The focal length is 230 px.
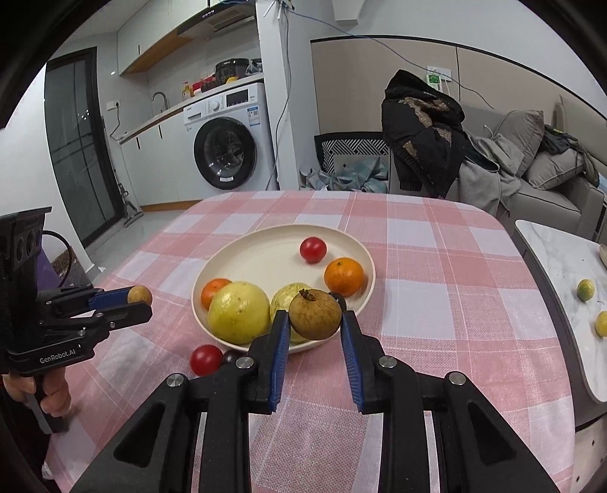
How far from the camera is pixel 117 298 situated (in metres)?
0.156

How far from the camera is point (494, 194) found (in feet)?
2.455

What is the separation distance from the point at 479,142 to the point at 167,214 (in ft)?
7.902

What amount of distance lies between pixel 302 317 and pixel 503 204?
3.610 feet

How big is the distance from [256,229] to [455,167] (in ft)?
2.743

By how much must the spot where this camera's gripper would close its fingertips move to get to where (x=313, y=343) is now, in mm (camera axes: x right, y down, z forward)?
(-2, 24, 39)

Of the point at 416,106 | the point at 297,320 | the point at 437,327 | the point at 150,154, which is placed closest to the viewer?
the point at 297,320

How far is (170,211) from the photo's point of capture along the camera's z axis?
6.163 feet

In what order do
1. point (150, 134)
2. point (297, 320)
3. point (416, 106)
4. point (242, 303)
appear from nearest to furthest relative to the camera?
point (297, 320)
point (242, 303)
point (416, 106)
point (150, 134)

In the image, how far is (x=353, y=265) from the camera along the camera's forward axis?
224 millimetres

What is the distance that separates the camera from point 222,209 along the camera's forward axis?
473 mm

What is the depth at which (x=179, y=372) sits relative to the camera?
176 mm

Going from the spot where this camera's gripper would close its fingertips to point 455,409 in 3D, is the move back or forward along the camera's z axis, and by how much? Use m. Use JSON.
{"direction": "back", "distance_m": 0.077}

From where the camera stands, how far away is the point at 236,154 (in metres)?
1.445

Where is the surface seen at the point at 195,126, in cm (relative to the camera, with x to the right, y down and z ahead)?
(-77.1, -87.7, 116.9)

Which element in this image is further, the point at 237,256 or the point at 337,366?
the point at 237,256

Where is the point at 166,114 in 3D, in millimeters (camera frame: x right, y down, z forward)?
(-1139, -1136, 1235)

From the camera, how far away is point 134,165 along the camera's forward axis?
165.7 cm

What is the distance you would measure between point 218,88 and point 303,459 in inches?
63.50

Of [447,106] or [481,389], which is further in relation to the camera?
[447,106]

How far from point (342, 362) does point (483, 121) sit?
1735 mm

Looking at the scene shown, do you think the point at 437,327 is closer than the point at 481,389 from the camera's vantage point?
No

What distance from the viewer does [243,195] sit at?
0.530 metres

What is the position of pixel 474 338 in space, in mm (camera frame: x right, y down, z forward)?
(151, 72, 174)

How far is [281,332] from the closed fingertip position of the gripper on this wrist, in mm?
33

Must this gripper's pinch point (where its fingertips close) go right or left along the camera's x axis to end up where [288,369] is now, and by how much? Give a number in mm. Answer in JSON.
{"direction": "left", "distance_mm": 23}

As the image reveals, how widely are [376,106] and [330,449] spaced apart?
5.813 ft
